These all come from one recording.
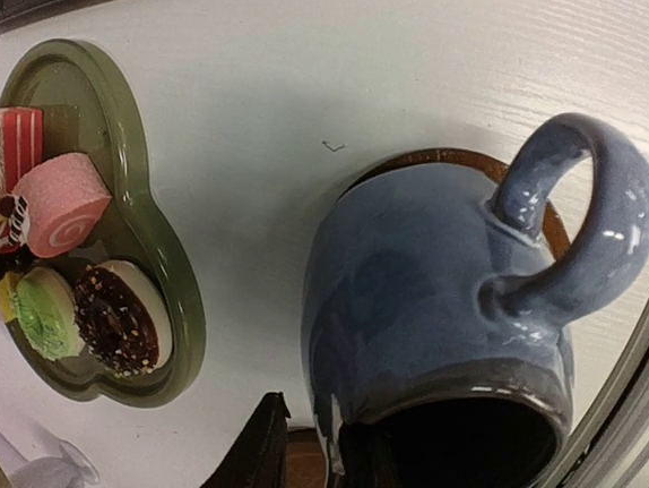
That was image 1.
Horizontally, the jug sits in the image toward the right.
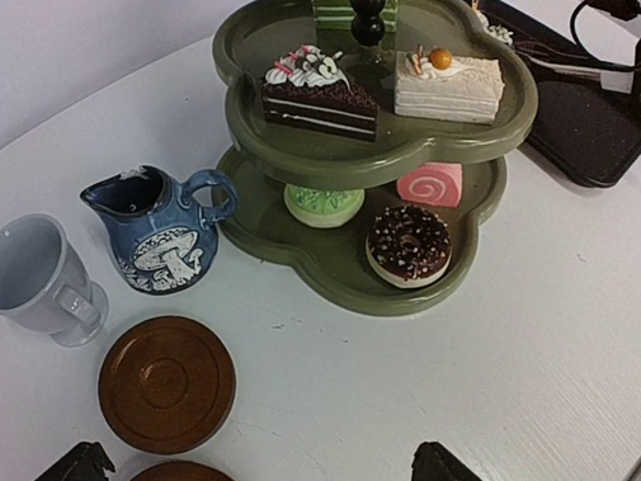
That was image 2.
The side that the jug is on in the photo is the left.
